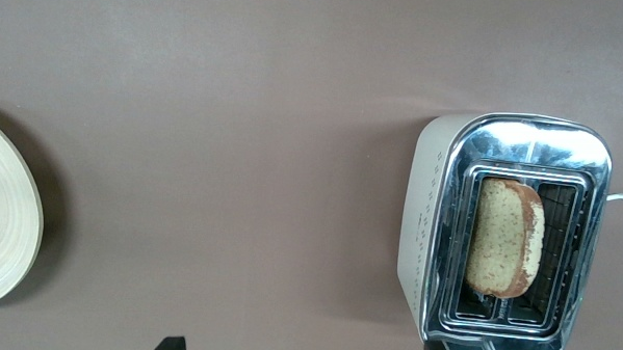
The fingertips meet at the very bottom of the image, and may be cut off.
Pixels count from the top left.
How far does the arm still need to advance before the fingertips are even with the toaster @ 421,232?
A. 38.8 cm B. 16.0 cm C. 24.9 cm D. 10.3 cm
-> C
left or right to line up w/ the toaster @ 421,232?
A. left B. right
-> B
